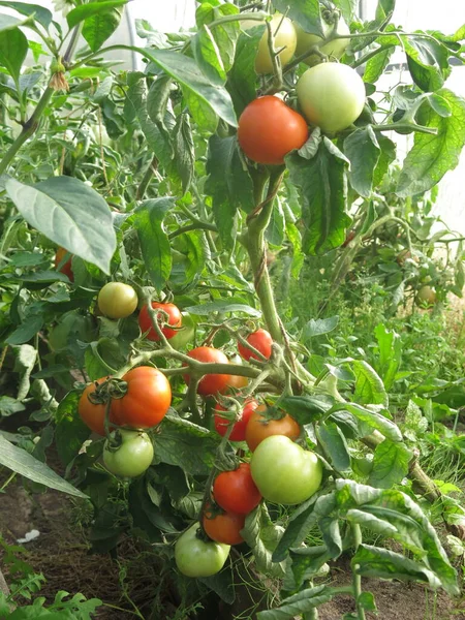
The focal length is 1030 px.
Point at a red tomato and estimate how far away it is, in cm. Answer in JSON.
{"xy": [271, 130], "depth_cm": 97.4}
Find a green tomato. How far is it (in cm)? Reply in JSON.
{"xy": [285, 470], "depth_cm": 99.7}
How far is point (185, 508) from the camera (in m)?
1.225
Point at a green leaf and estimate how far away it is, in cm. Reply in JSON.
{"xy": [321, 196], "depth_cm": 101.1}
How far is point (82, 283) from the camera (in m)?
1.305
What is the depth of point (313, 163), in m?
1.001
